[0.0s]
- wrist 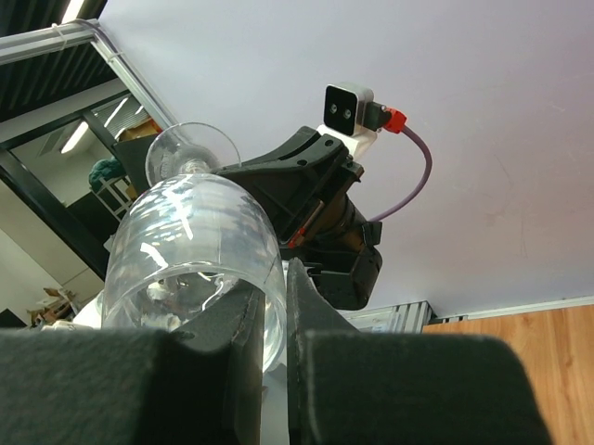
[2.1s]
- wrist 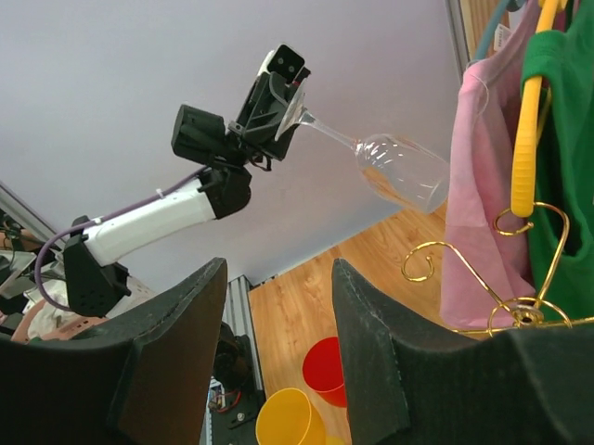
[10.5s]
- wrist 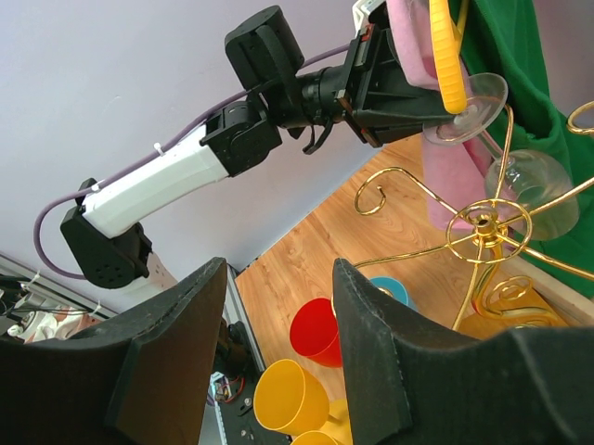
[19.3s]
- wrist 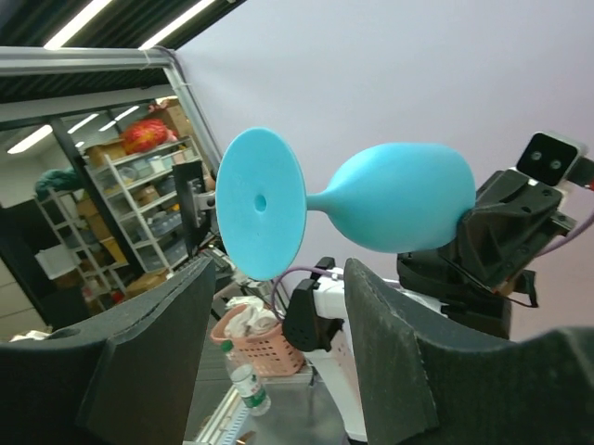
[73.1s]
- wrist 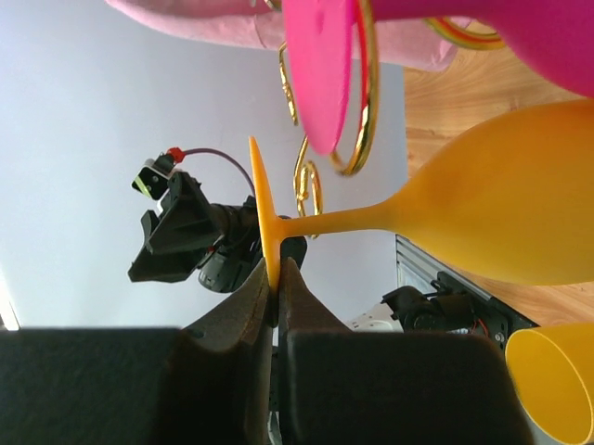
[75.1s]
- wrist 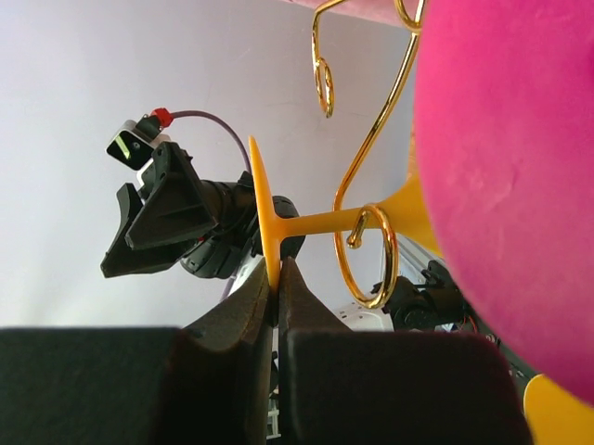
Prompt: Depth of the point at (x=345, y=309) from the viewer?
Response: ~0.60 m

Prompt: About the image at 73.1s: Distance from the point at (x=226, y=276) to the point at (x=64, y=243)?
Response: ~0.51 m

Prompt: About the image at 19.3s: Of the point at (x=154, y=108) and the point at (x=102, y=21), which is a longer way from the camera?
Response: the point at (x=154, y=108)

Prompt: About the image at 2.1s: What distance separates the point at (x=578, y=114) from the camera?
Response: ~0.34 m

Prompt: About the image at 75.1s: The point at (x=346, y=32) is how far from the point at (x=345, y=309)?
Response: ~0.53 m

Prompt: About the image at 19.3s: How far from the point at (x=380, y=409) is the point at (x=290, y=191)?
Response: ~0.09 m

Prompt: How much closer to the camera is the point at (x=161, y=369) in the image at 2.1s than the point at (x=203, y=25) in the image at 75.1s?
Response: 0.58 m

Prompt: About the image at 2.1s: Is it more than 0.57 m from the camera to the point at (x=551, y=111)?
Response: no

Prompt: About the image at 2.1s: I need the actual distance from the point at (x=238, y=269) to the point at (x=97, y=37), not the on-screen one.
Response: ~0.62 m

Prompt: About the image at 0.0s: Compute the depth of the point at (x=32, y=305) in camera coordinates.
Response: ~3.88 m

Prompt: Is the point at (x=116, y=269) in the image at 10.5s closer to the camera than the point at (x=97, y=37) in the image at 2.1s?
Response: yes

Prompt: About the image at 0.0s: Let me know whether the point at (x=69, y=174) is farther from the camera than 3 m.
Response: yes

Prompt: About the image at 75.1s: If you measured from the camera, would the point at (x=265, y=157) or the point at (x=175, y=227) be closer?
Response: the point at (x=175, y=227)

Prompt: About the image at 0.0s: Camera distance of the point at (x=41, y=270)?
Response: ~3.92 m

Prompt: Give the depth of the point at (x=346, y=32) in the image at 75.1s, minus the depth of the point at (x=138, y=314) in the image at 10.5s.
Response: 0.62 m

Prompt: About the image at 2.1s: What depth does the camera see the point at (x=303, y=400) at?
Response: ~0.50 m

